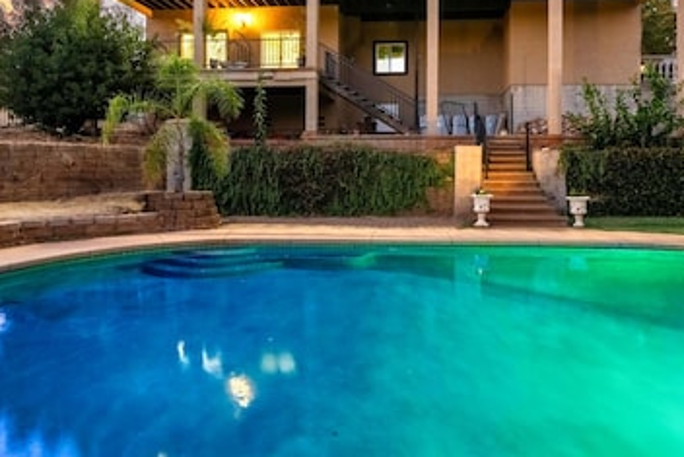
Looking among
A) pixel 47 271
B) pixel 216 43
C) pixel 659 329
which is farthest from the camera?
pixel 216 43

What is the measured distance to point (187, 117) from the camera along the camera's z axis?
10.6 metres

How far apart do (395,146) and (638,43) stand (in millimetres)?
8532

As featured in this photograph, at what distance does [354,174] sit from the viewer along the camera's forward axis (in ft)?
37.0

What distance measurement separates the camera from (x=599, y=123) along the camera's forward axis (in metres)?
11.2

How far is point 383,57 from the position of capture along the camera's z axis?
17654mm

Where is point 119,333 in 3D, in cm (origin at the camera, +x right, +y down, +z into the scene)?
(-202, 92, 555)

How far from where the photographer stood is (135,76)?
1355cm

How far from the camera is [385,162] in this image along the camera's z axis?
11.2 m

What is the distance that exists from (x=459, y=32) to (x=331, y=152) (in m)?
8.33

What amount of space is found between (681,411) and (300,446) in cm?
265

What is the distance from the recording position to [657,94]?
36.0 ft

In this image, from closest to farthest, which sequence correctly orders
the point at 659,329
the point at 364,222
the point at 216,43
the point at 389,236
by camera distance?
the point at 659,329, the point at 389,236, the point at 364,222, the point at 216,43

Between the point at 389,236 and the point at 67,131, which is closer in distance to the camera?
the point at 389,236

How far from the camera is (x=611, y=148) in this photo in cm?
1069

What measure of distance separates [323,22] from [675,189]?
11.1 m

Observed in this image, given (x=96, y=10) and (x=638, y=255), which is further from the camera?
(x=96, y=10)

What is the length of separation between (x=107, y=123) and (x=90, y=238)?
6.86ft

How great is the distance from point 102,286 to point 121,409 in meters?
3.29

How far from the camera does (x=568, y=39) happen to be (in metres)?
15.1

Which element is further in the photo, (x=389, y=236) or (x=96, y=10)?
(x=96, y=10)

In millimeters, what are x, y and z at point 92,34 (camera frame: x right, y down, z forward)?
(-5692, -4550, 12931)

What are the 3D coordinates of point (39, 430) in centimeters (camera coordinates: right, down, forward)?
(-181, 120, 380)
